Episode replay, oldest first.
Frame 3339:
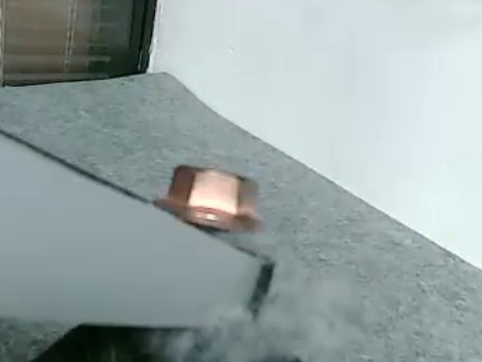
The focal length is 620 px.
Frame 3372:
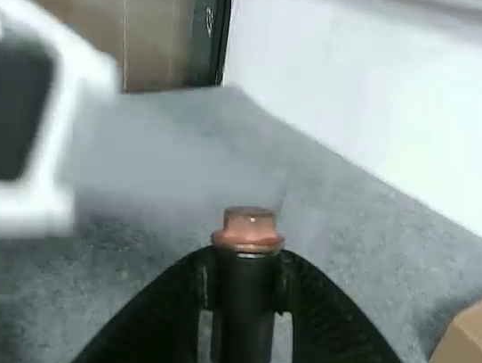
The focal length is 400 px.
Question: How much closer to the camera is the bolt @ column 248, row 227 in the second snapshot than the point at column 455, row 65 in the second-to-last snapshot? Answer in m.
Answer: 0.392 meters.

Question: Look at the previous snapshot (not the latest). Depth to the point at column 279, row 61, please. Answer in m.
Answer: 0.656 meters.

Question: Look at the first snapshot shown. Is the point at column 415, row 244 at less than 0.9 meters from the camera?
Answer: Yes.

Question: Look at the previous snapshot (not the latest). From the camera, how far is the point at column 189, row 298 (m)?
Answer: 0.103 meters.

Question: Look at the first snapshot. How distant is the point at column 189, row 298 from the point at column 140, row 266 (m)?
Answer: 0.014 meters.

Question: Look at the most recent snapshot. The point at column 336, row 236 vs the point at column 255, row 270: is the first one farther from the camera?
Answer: Yes.

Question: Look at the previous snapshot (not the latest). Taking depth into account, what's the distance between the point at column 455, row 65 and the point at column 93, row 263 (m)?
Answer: 0.477 meters.

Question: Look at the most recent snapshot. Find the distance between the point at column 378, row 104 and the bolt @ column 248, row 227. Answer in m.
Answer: 0.473 meters.

